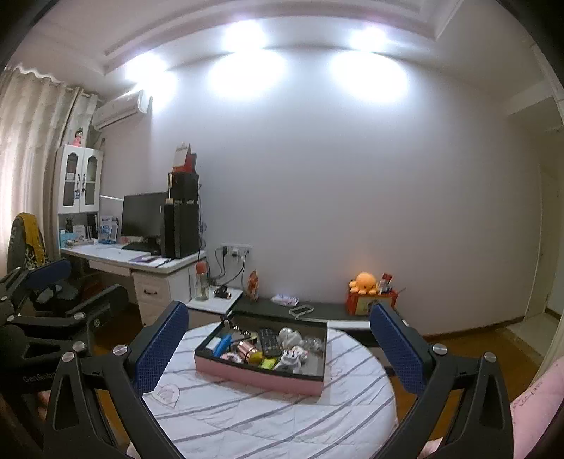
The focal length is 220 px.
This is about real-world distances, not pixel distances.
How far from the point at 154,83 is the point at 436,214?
2906mm

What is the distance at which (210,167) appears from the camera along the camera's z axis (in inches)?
61.16

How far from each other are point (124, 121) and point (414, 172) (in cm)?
276.1

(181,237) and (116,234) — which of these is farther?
(116,234)

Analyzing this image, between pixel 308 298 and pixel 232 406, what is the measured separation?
130.7 centimetres

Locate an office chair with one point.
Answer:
(25, 244)

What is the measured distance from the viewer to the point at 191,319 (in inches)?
51.68

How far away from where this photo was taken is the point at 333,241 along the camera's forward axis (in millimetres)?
1503

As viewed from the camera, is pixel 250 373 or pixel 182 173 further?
pixel 182 173

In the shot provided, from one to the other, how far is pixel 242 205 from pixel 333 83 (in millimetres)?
1214

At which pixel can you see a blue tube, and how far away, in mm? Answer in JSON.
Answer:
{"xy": [223, 345], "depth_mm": 468}

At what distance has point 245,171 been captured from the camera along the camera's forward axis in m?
1.519

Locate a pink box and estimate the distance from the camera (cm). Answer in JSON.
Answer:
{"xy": [247, 374], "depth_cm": 37.8}

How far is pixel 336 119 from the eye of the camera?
1378mm

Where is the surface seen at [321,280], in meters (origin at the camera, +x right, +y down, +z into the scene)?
(0.317, 0.278, 1.549)

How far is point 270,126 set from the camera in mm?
1453

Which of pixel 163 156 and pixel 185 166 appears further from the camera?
pixel 163 156

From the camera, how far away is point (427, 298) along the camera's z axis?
1.447 metres

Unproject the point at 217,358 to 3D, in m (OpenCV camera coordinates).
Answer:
(-0.125, 0.239, 0.392)

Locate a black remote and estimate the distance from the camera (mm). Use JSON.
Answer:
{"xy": [270, 341], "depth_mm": 513}

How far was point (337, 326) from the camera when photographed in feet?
3.921

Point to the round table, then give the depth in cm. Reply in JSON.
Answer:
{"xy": [268, 420], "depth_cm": 28.6}

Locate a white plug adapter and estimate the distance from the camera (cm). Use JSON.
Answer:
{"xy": [291, 360], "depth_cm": 40.5}
